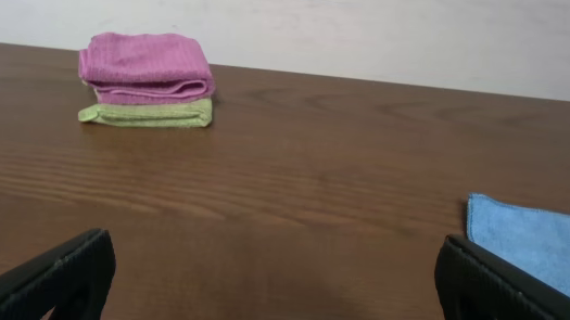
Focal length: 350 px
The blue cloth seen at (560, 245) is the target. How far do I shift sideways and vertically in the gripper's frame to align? 27.5 centimeters right and 17.7 centimeters down
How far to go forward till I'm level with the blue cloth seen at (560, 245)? Roughly 17.8 centimeters
